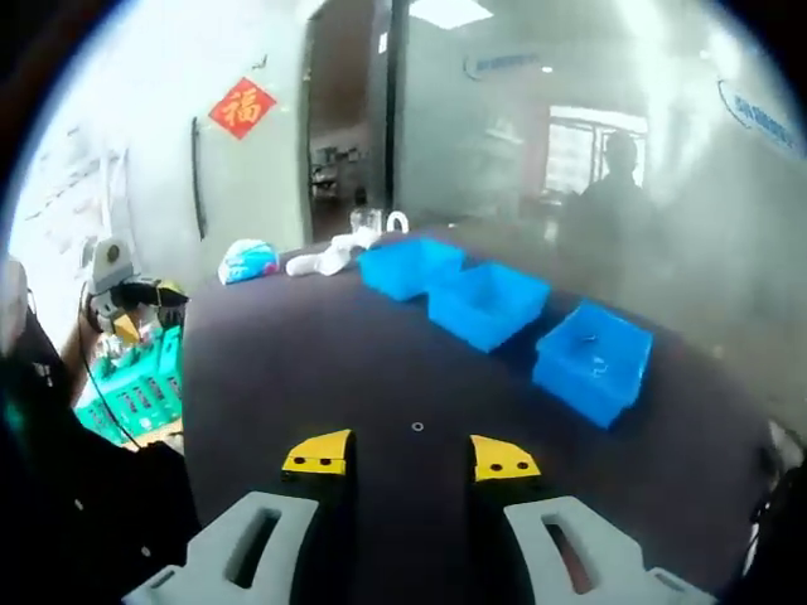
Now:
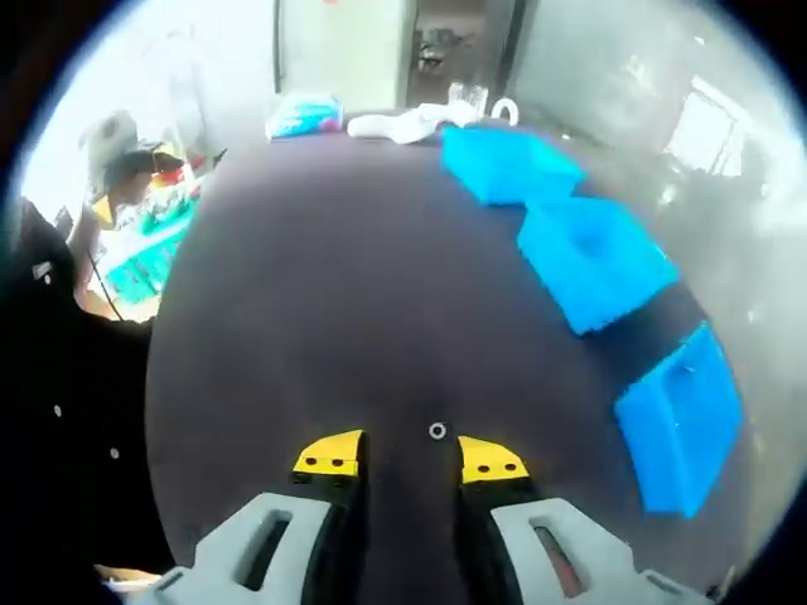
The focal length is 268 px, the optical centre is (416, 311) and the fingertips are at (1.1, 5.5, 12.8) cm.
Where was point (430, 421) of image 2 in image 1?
[410, 422]
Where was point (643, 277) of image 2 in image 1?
[524, 302]
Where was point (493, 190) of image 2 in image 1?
[404, 290]
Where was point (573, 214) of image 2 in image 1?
[461, 284]
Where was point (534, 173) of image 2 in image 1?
[429, 265]
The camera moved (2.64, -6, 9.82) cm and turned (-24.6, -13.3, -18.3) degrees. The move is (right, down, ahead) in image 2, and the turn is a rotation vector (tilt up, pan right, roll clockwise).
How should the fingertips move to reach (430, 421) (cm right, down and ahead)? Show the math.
Match in image 1: (410, 422)
Lens distortion: small
With the camera's turn undone = (410, 422) rotated by (24.6, 13.3, 18.3) degrees = (456, 306)
Parallax in y = 306 - 421 = -115 px
Pixels from centre = 306 - 311 = -5 px
Depth = (focal length * move down - pixels from centre * move ahead) / parallax = (268 * (-6) - (-5) * 9.82) / (-115) = (-1608 - (-49.1)) / (-115) = -1558.9 / (-115) = 13.6 cm
Right of the camera ~ 0.7 cm
Down from the camera ~ 6.0 cm
Offset = (right, down, depth) - fingertips = (0.7, 6.0, 13.6) - (1.1, 5.5, 12.8) = (-0.4, 0.5, 0.8) cm
Is that point where the fingertips would close? maybe
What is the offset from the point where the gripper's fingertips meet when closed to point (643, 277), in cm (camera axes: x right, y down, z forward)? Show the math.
Match in image 1: (524, 302)
Lens distortion: too large to triangulate
Depth by eye ~ 20.9 cm
Right of the camera ~ 24.3 cm
Down from the camera ~ -3.6 cm
Offset = (right, down, depth) - fingertips = (24.3, -3.6, 20.9) - (1.1, 5.5, 12.8) = (23.2, -9.1, 8.1) cm
Is that point where the fingertips would close? no
